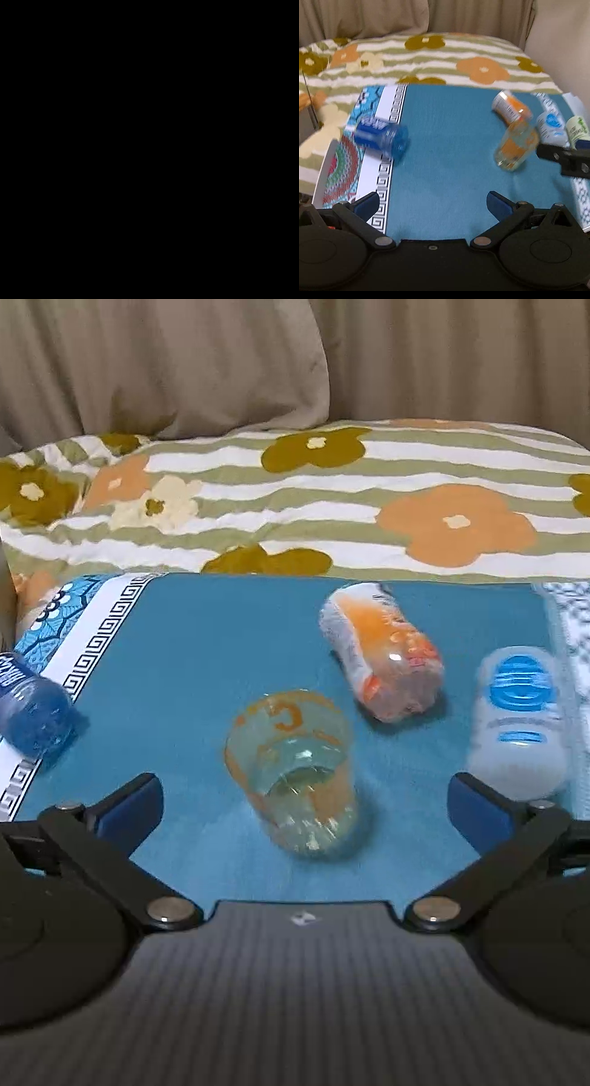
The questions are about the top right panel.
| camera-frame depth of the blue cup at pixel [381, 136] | 26.2 cm |
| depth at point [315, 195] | 21.3 cm |
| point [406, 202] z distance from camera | 26.3 cm |
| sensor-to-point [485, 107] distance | 39.8 cm |
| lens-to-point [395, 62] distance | 85.0 cm |
